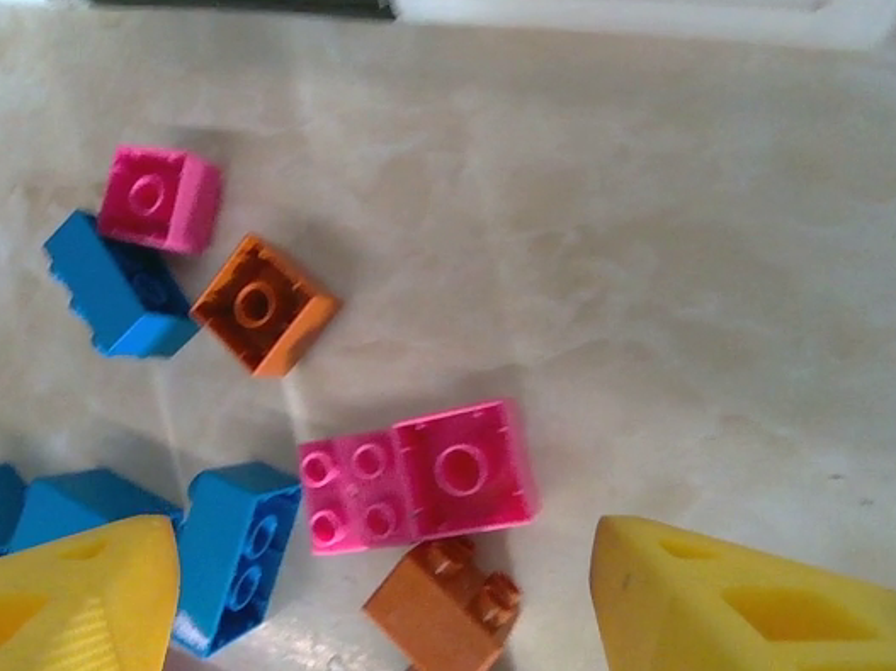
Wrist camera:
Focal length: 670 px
**If paper is unrolled rightward across the image from beyond both, which of the orange brick at 441,610 or the blue brick at 237,554 vanishes under it second?**
the orange brick

**If the blue brick at 237,554 were pushed directly toward the centre of the photo, which way would it move in the image, right or left?**
right

